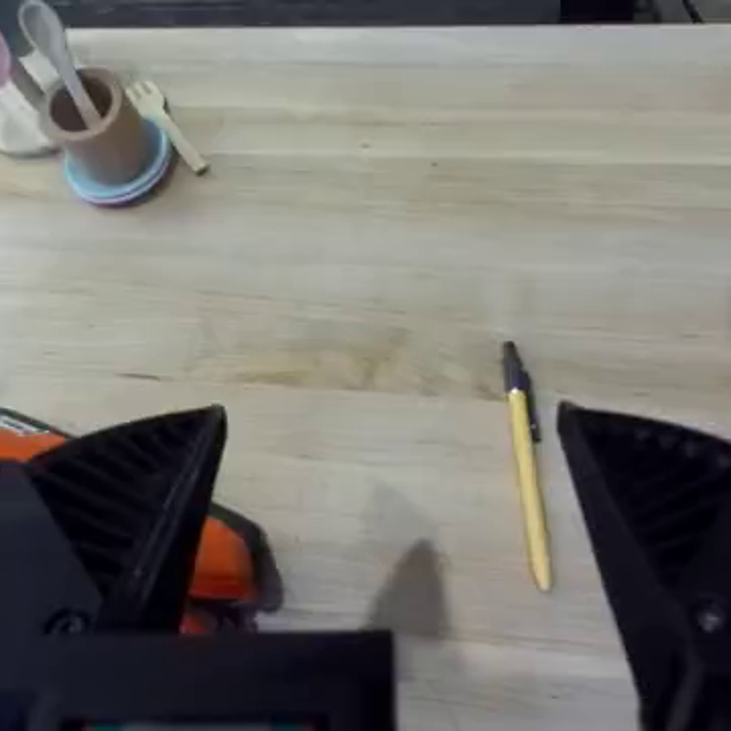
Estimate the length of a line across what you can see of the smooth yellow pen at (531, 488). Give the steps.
Real size ≈ 14.2 cm
Edge pixels: (514, 345), (544, 589)
Size in pixels = sqrt((544 - 514)^2 + (589 - 345)^2) = 246 px
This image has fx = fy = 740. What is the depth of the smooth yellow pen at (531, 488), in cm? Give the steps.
Depth = focal length * real size / size in pixels = 740 * 14.2 / 246 = 42.7 cm
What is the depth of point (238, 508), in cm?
43.7
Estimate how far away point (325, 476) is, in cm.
43.9
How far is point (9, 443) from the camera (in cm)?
37.8
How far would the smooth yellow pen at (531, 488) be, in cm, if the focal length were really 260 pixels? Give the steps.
Depth = focal length * real size / size in pixels = 260 * 14.2 / 246 = 15.0 cm
